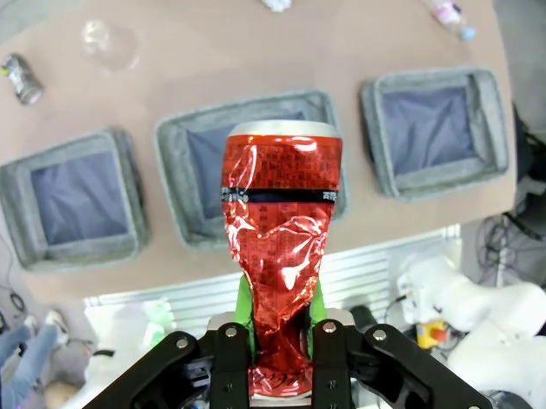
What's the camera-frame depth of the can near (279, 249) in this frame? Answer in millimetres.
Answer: 120 mm.
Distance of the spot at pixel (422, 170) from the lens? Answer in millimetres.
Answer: 589 mm.
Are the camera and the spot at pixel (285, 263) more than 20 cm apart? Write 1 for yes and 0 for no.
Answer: 0
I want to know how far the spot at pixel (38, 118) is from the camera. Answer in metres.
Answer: 0.498 m.
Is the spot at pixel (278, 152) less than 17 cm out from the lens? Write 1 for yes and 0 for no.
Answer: 1
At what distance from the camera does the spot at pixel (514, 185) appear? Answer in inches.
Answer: 24.9 in.
